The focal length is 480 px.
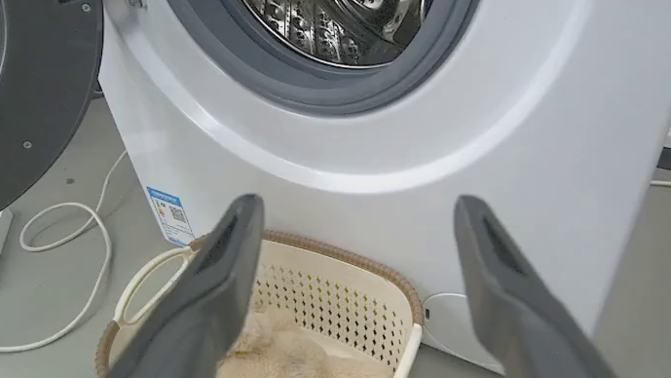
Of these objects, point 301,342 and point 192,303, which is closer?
point 192,303

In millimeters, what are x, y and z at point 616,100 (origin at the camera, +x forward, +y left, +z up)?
(307, -184, 58)

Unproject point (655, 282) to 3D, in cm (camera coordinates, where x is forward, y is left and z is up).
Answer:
(66.1, -45.2, -13.1)

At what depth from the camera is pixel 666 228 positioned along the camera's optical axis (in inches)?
29.13

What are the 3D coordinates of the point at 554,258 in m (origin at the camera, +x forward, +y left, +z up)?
(0.406, -0.187, -0.059)

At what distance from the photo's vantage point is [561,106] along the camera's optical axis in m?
0.33

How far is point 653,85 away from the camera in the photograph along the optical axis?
29.0 centimetres

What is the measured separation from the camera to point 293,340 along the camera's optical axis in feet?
1.69

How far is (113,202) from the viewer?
942mm

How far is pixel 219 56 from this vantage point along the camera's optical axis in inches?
19.68

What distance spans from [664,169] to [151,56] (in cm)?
86.4

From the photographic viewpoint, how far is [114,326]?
492 millimetres

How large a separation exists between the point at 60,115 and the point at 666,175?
0.94m

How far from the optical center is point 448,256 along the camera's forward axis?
47.0 centimetres

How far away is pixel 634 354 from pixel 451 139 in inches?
15.88

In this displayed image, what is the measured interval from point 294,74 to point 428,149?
16.4 cm

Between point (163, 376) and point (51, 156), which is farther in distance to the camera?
point (51, 156)

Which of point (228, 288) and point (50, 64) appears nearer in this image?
point (228, 288)

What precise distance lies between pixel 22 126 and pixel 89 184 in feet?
1.87

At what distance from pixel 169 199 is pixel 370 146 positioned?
0.36 meters

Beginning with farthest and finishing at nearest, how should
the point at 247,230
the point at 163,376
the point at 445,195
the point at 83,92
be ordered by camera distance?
the point at 83,92
the point at 445,195
the point at 247,230
the point at 163,376

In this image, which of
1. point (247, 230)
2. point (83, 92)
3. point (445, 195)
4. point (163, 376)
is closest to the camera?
point (163, 376)

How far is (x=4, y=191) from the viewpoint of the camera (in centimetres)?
49.8
